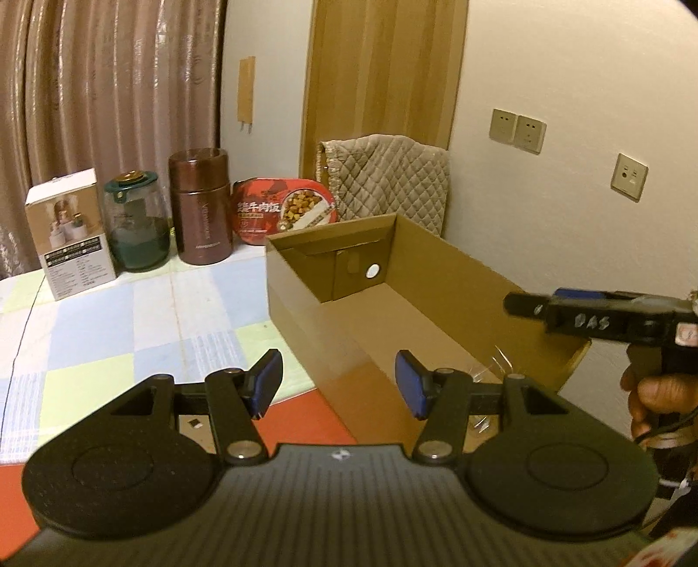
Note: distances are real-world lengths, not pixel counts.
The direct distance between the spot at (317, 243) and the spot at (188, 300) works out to 0.224 metres.
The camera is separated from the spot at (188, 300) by 0.466 metres.
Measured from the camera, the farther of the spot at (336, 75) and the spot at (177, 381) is the spot at (336, 75).
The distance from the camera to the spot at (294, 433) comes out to 0.309 metres.
